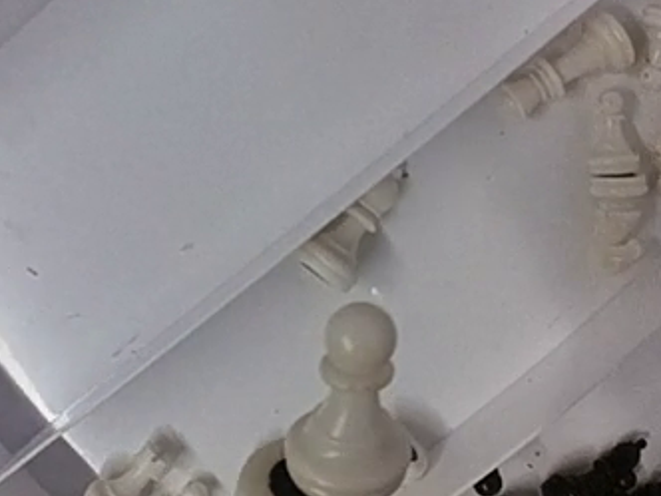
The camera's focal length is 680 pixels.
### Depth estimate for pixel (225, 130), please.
It's about 0.187 m away.

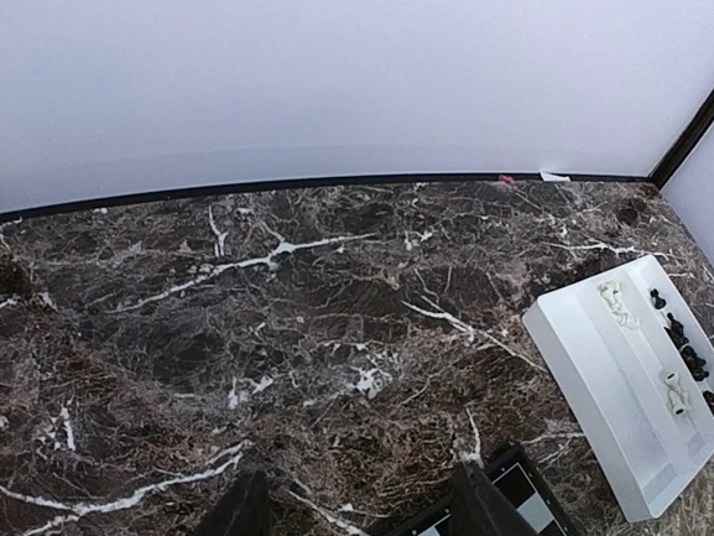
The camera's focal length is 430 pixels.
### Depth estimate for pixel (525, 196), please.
It's about 0.571 m away.

